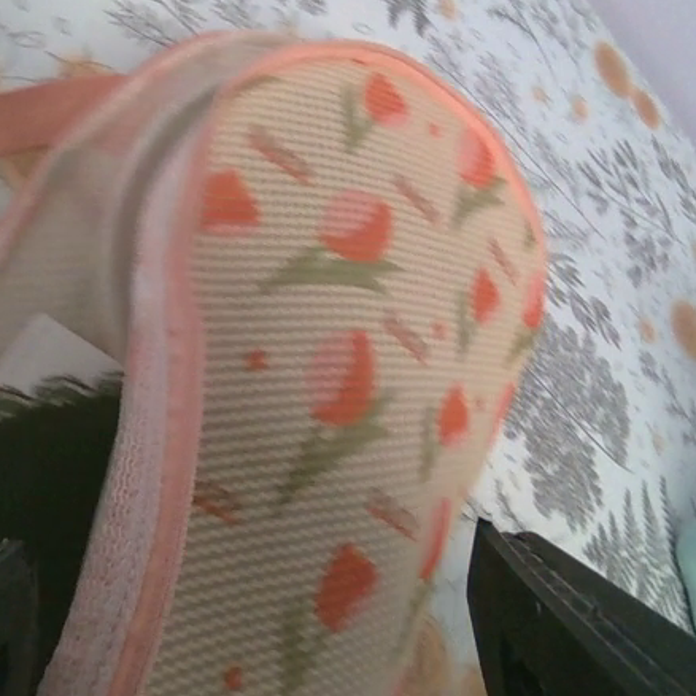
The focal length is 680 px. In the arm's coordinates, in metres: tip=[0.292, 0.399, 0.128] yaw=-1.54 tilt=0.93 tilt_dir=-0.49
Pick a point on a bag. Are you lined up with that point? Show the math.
Bag: at (267, 228)
Going straight down, the gripper lands at: (41, 573)
Gap right in the image ~ 0.037 m
Gap up in the image ~ 0.090 m
Image right, in the arm's axes = (cos(yaw), sin(yaw)) = (cos(-1.54), sin(-1.54)) = (0.031, -1.000)
Image up, in the arm's axes = (-sin(yaw), cos(yaw)) = (1.000, 0.031)
Move = gap right * image right + gap up * image up = 0.037 * (0.031, -1.000) + 0.090 * (1.000, 0.031) = (0.091, -0.034) m
New position = tip + move = (0.292, 0.399) + (0.091, -0.034) = (0.383, 0.365) m
Length of the move = sqrt(0.091**2 + (-0.034)**2) = 0.097 m
Lined up (within 0.02 m)? 0.097 >= 0.02, so no
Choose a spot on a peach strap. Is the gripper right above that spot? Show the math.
Peach strap: at (10, 123)
Going straight down, the gripper lands at: (41, 573)
Gap right in the image ~ -0.025 m
Gap up in the image ~ 0.135 m
Image right, in the arm's axes = (cos(yaw), sin(yaw)) = (cos(-1.54), sin(-1.54)) = (0.031, -1.000)
Image up, in the arm's axes = (-sin(yaw), cos(yaw)) = (1.000, 0.031)
Move = gap right * image right + gap up * image up = -0.025 * (0.031, -1.000) + 0.135 * (1.000, 0.031) = (0.134, 0.029) m
New position = tip + move = (0.292, 0.399) + (0.134, 0.029) = (0.426, 0.428) m
Length of the move = sqrt(0.134**2 + 0.029**2) = 0.137 m
Lined up (within 0.02 m)? 0.137 >= 0.02, so no
